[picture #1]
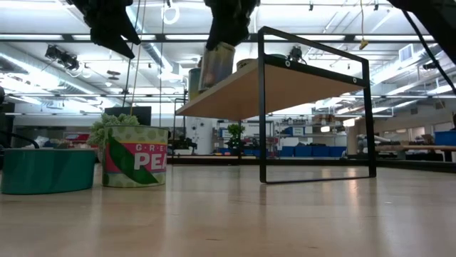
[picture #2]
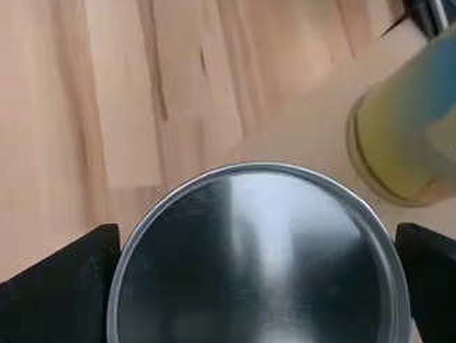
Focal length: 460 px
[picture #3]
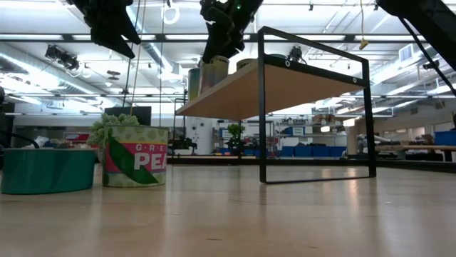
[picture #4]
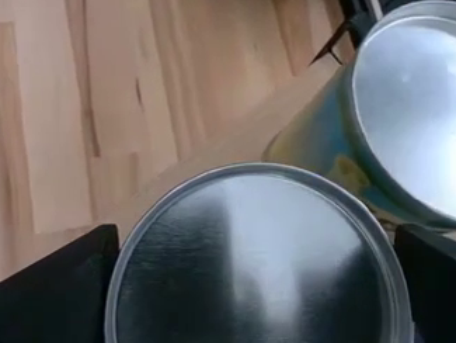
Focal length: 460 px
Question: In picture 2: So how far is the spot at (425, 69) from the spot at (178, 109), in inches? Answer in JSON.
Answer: {"estimate_in": 9.2}

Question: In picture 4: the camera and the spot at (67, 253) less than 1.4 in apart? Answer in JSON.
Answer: {"estimate": false}

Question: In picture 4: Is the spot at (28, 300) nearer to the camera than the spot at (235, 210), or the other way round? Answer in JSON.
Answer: {"estimate": "spot at (28, 300)"}

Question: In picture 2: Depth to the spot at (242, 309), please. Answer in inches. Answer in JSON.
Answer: {"estimate_in": 4.2}

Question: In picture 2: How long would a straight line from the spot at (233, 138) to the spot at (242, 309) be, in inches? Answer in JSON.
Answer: {"estimate_in": 10.8}

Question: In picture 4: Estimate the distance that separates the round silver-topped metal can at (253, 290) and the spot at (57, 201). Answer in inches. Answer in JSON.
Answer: {"estimate_in": 10.5}

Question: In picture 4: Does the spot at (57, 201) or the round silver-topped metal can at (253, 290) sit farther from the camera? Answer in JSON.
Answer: {"estimate": "spot at (57, 201)"}

